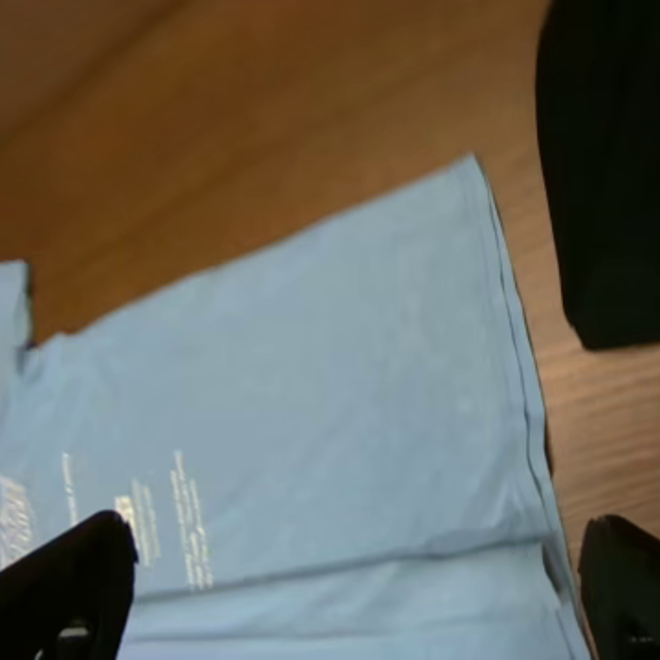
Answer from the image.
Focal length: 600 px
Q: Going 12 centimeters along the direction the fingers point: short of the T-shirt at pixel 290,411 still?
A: yes
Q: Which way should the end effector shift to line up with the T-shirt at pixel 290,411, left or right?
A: Left, judging by the image.
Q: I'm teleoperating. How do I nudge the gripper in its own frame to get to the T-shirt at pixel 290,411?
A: Go 4.7 centimeters left, 15.3 centimeters down and 28.0 centimeters forward.
